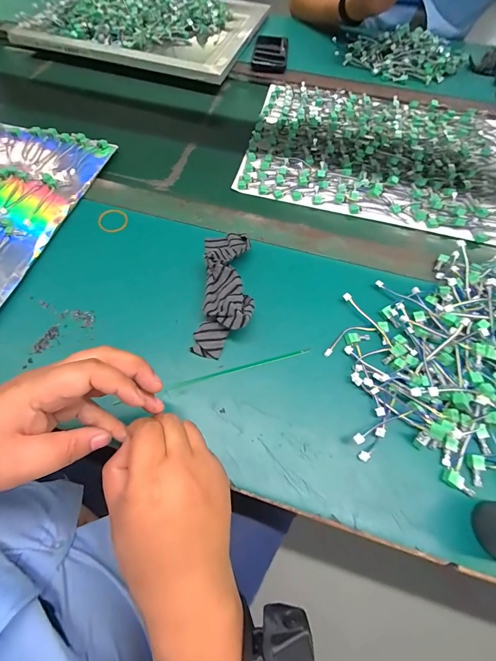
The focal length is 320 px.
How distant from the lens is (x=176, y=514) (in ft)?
0.686

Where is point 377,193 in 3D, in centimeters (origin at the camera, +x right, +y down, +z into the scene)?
(20.2, -22.2, 50.0)

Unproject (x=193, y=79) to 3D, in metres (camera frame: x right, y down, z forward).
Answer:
(-0.117, -0.536, 0.607)

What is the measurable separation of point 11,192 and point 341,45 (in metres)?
0.793

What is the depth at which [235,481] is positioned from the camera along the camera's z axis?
326 millimetres

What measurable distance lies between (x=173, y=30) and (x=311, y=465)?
95.6 cm

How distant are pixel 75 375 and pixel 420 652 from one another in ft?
3.813

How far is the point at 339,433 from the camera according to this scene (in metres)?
0.357

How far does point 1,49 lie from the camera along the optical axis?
0.683 meters

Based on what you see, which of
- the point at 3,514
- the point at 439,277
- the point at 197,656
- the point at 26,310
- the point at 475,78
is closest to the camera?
the point at 197,656

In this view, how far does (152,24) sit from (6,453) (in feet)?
3.126

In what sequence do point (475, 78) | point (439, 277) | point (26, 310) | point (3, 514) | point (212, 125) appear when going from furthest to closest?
point (475, 78) > point (212, 125) > point (439, 277) > point (26, 310) > point (3, 514)

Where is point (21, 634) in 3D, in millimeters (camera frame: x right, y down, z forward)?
(-156, 204, 231)

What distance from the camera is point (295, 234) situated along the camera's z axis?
458 mm

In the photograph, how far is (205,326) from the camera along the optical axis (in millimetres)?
374

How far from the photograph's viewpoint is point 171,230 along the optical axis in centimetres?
44.1

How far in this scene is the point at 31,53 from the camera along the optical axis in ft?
2.123

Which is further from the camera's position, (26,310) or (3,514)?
(26,310)

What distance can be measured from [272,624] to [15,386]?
0.712 feet

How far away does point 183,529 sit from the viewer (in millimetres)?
213

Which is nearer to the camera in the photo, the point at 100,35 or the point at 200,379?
the point at 200,379

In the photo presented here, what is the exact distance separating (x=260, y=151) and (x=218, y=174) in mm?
97

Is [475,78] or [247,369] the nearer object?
[247,369]
